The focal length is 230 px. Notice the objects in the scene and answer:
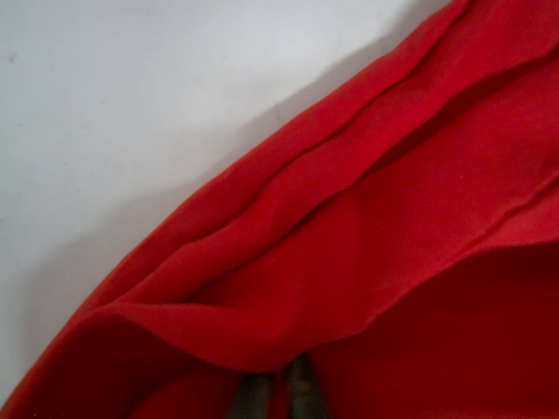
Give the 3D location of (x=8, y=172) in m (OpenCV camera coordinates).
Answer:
(-0.127, -0.016, 0.107)

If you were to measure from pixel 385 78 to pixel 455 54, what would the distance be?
0.023 metres

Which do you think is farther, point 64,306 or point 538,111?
point 64,306

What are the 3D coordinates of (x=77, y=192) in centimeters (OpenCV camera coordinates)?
(-9.3, -0.7, 10.6)

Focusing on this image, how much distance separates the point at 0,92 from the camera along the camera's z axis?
4.22 inches

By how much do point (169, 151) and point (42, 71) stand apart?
2.78 inches

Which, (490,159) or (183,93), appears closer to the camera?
(490,159)

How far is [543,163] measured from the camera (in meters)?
0.077

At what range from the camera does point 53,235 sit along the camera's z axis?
107 millimetres

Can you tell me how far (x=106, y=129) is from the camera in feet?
0.346

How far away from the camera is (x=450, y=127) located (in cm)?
8.4

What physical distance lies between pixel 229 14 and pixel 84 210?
10.6 cm

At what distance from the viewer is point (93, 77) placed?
10.5 centimetres

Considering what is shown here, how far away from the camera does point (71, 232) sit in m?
0.107

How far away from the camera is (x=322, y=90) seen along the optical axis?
0.100 metres

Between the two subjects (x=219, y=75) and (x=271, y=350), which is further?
(x=219, y=75)

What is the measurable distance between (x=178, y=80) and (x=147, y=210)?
0.056 metres
